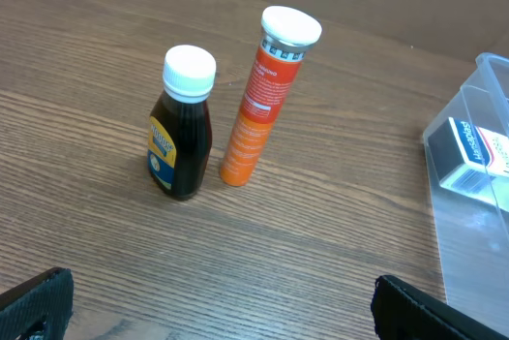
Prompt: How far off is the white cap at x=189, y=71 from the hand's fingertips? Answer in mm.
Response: 120 mm

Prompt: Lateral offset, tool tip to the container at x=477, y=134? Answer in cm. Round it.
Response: 22 cm right

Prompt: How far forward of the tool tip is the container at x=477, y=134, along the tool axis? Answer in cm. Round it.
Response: 19 cm

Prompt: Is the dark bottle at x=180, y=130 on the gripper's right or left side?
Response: Left

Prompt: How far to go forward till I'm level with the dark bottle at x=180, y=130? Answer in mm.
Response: 120 mm

